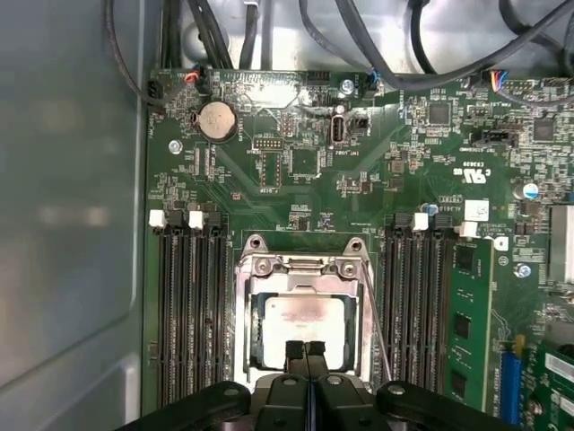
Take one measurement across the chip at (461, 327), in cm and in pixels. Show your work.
Real size ~ 1.1 cm
Edge pixels: (461, 314), (461, 337)
Apparent size = 337 - 314 = 23 px
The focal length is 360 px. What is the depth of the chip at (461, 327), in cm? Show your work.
Depth = focal length * real size / apparent size = 360 * 1.1 / 23 = 17.2 cm
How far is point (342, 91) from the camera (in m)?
0.196
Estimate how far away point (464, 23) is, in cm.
20.9
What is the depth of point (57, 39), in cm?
12.4
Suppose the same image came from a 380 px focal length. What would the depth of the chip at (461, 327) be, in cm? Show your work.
Depth = focal length * real size / apparent size = 380 * 1.1 / 23 = 18.2 cm
